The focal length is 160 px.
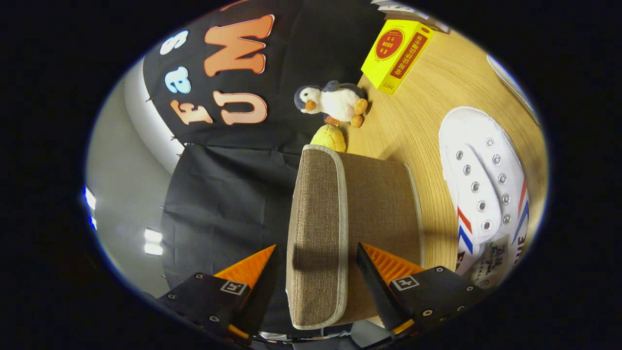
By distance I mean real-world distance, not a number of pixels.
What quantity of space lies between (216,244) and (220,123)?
3.073ft

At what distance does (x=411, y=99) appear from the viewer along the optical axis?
0.708 ft

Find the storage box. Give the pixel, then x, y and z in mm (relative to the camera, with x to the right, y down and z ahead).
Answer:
(384, 209), at (84, 40, 183)

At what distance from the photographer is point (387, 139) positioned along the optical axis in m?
0.303

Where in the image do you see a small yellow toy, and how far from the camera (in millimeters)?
(329, 137), 494 millimeters

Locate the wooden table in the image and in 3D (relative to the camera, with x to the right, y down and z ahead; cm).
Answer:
[427,112], at (17.6, -12.5, 18.3)

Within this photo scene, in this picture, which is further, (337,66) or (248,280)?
(337,66)

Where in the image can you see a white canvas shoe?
(486, 184)

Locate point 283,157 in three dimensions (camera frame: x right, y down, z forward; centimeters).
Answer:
(-23.2, -18.8, 108.3)

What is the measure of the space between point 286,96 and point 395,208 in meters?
0.710

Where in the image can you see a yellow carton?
[398,53]

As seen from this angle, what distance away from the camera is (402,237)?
6.67 inches

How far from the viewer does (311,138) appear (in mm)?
969

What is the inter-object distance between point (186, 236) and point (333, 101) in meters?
1.343

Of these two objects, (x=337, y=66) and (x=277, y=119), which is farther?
(x=277, y=119)

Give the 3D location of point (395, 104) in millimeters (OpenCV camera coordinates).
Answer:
(166, -184, 269)

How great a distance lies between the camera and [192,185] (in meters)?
0.960

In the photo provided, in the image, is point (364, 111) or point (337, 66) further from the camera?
point (337, 66)

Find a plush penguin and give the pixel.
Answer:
(335, 102)

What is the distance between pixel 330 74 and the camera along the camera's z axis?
19.65 inches

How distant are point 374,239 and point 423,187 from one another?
4.62 inches

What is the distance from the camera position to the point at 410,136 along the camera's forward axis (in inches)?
9.11

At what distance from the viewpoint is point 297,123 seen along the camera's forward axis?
2.731 ft
